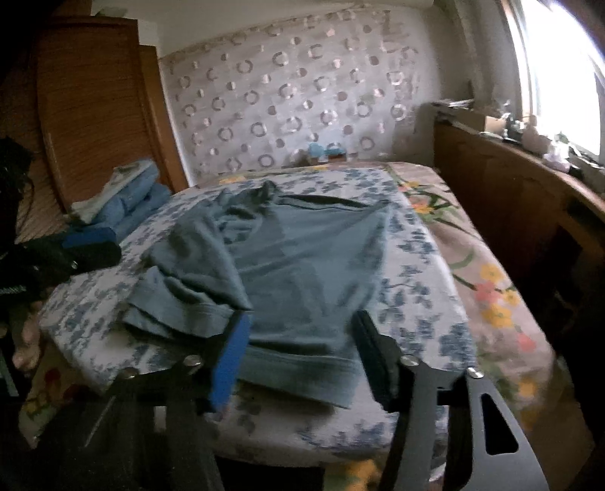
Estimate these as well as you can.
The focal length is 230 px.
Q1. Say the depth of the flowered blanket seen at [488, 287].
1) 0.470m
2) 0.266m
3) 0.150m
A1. 1

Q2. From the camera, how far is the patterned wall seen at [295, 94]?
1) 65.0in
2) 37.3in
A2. 1

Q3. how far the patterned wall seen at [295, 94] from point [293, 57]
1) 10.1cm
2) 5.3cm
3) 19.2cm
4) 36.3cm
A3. 4

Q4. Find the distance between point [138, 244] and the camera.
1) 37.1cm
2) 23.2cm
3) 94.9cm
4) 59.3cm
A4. 1

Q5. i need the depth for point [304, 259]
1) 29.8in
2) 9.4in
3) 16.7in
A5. 2

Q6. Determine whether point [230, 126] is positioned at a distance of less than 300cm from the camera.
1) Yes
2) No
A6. 1

